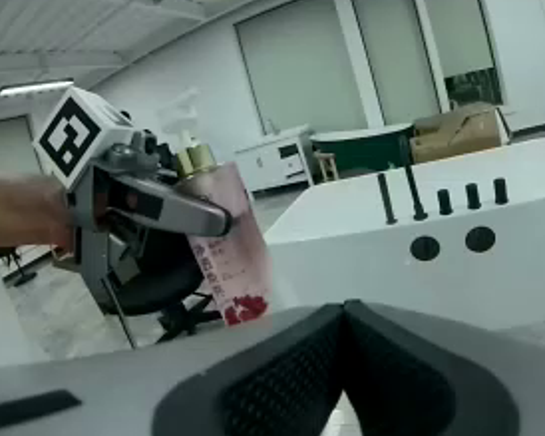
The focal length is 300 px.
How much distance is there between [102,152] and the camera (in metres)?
0.249

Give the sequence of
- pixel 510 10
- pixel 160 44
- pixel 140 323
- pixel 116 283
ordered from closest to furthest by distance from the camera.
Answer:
1. pixel 116 283
2. pixel 140 323
3. pixel 510 10
4. pixel 160 44

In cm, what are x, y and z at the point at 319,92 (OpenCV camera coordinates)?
(60.1, -170.3, 382.1)

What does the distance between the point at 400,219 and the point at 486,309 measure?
1.708ft

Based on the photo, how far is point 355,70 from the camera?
345.9 cm

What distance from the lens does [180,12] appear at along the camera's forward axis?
3273 mm

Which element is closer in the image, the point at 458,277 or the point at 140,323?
the point at 458,277

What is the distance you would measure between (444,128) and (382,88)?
1.444 m

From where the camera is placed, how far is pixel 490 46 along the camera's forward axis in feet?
8.792

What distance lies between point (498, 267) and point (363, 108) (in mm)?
3247

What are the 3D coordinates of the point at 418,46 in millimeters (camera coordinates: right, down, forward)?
(1804, -2150, 3082)

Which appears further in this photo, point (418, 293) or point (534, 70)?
point (534, 70)

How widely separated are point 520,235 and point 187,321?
1643 mm

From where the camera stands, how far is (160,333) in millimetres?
1867

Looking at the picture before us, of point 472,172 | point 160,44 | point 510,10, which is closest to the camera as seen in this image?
point 472,172

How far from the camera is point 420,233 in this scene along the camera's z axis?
970 mm

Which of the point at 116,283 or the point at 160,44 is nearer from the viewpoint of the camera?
the point at 116,283

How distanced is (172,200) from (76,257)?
122mm

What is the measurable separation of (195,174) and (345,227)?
939mm

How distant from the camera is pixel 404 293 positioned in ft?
3.634

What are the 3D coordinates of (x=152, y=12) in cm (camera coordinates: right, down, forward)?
(-174.3, -262.4, 343.1)

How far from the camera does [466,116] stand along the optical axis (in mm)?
2037

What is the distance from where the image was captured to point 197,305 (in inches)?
69.19
